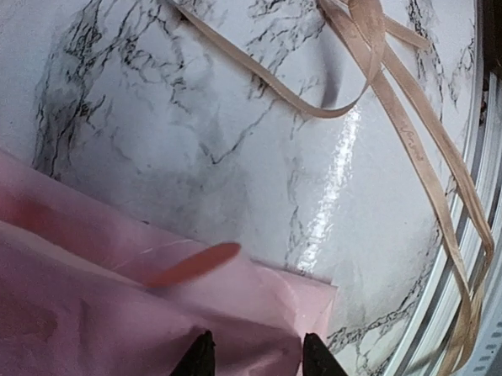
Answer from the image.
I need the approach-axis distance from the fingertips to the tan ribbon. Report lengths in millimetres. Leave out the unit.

77

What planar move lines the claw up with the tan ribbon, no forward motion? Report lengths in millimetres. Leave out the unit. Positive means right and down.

(51, -113)

